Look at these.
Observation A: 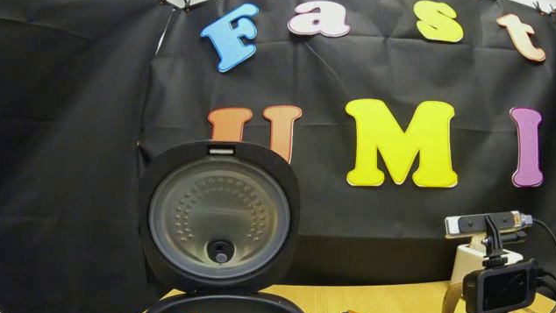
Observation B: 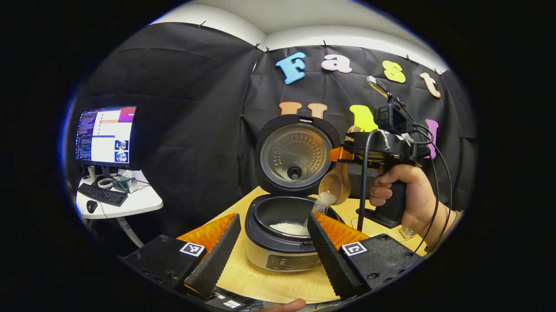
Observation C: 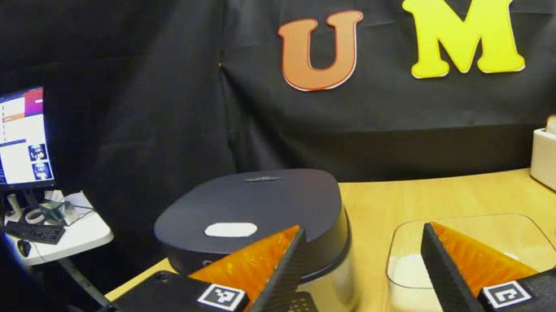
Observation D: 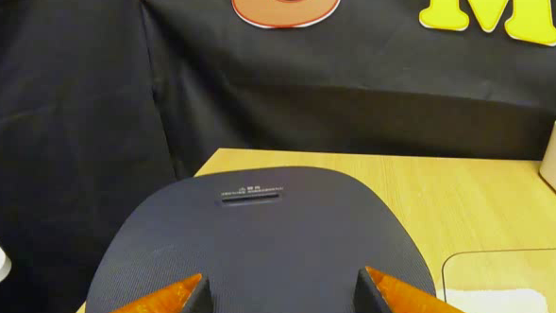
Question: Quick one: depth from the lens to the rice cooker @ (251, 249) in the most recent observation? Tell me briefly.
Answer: About 7.3 inches from the camera.

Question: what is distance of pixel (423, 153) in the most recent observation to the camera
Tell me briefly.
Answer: 26.6 inches, roughly.

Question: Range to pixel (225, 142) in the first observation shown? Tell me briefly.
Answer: Depth: 12.7 inches.

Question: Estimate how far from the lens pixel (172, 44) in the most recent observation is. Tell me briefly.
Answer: Depth: 28.6 inches.

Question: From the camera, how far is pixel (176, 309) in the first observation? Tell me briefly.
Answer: Close to 10.9 inches.

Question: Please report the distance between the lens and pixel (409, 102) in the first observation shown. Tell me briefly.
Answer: It's 29.9 inches away.

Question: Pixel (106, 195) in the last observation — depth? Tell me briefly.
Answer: Around 29.8 inches.

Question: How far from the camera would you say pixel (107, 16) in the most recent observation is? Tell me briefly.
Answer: That's 24.7 inches.

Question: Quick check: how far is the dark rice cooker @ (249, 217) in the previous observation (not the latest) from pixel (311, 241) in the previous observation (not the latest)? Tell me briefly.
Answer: Just about 2.8 inches.

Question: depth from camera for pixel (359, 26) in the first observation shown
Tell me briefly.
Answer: It's about 33.8 inches away.

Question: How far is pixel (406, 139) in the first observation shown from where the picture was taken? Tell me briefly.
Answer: About 29.4 inches from the camera.

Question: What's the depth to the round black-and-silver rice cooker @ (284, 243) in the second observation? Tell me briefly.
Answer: 6.7 inches, roughly.

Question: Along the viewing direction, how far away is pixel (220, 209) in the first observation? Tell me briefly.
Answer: The depth is 13.7 inches.

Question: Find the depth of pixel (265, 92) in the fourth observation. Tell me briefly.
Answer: Maybe 28.0 inches.

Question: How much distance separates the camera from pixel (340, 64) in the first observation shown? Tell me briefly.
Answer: I'd say 33.4 inches.

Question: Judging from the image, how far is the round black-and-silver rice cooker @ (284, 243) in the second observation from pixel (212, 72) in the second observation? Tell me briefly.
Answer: It's about 41.4 inches.

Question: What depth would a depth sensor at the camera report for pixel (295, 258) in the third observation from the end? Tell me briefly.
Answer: The depth is 6.0 inches.

